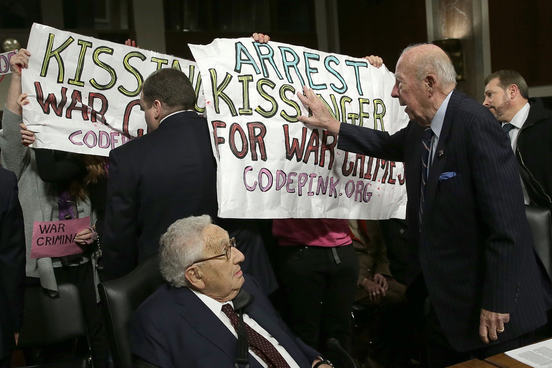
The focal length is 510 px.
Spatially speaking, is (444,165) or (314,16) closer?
(444,165)

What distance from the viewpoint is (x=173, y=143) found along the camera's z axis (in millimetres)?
2152

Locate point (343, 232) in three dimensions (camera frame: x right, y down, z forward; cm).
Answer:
(35, 25, 262)

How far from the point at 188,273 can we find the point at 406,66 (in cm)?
111

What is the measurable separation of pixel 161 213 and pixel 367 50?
6742 mm

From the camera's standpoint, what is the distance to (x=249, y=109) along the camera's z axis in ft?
7.48

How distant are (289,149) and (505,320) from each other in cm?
113

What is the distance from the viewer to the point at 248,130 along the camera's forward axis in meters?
2.24

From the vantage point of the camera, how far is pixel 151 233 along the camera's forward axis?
2145 millimetres

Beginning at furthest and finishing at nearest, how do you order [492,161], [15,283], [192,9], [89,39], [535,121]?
[192,9]
[535,121]
[89,39]
[15,283]
[492,161]

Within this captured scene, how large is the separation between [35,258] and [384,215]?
5.80 feet

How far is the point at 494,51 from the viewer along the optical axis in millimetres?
6047

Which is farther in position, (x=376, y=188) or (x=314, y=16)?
(x=314, y=16)

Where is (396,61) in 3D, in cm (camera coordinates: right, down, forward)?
(175, -178, 739)

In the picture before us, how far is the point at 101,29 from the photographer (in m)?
8.00

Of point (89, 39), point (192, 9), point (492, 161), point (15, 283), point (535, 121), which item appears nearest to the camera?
point (492, 161)

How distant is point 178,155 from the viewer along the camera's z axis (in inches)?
84.6

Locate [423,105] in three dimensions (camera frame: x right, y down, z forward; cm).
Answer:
(56, -30, 192)

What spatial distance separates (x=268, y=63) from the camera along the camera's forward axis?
2.41 m

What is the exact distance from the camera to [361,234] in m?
3.40

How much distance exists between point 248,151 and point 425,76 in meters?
0.79

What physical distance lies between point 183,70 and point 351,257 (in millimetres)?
1315

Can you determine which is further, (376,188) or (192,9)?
(192,9)
